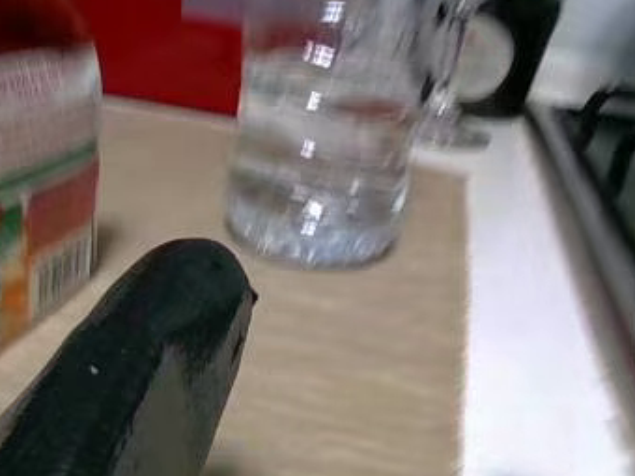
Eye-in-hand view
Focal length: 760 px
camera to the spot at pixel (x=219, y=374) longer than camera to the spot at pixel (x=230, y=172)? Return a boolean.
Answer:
False
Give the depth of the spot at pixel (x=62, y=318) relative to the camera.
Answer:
20.6 cm
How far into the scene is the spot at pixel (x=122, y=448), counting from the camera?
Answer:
6.2 cm
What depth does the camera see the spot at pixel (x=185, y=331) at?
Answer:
7.8 cm
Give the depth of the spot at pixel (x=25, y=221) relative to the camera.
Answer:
18.4 cm
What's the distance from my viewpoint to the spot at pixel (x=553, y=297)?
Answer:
26.4 cm
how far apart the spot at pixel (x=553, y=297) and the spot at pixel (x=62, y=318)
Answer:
16.2 cm
